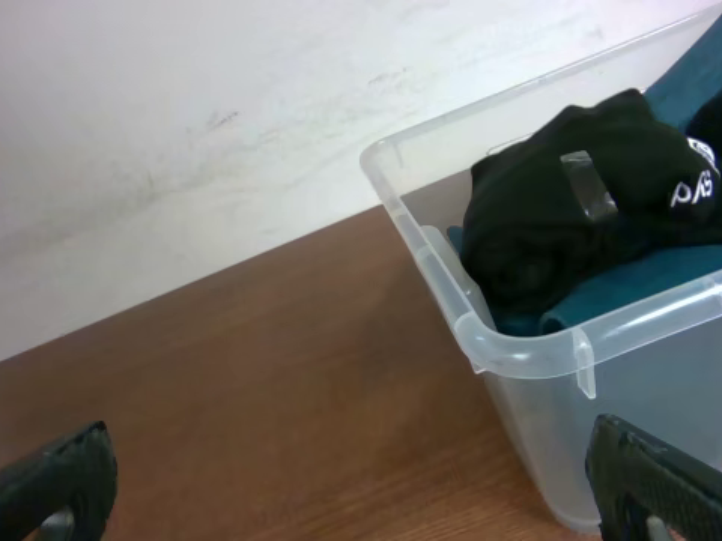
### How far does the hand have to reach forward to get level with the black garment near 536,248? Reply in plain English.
The remaining forward travel before the fingers are even with the black garment near 536,248 is 13.9 cm.

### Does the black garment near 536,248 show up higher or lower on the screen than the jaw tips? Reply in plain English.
In the picture, the black garment near 536,248 appears higher than the jaw tips.

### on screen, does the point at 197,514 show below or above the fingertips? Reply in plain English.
In the photo, the point at 197,514 is below the fingertips.

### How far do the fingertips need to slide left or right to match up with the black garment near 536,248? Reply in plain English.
The sideways correction needed to align the end effector with the black garment near 536,248 is 8.5 cm to the right.

